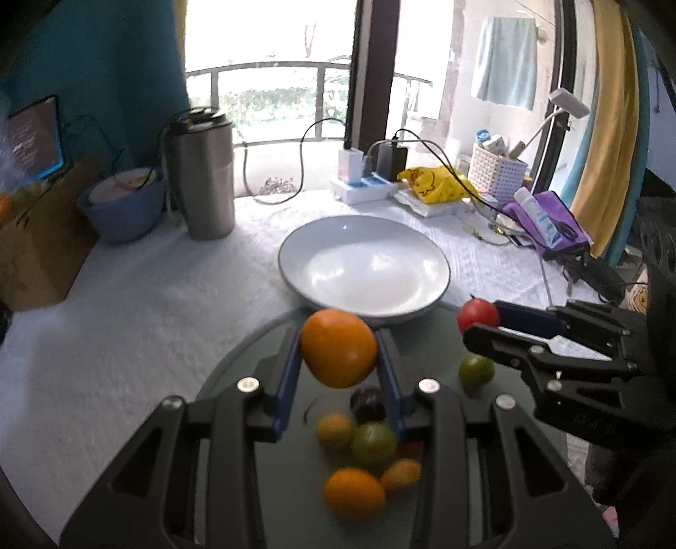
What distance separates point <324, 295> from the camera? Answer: 25.0 centimetres.
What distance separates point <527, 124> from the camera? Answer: 103.9 centimetres.
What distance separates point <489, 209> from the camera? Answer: 41.8 centimetres.
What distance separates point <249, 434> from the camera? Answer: 6.1 centimetres.
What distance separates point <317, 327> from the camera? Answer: 10.7 centimetres.
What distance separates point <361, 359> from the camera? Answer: 10.2 centimetres.
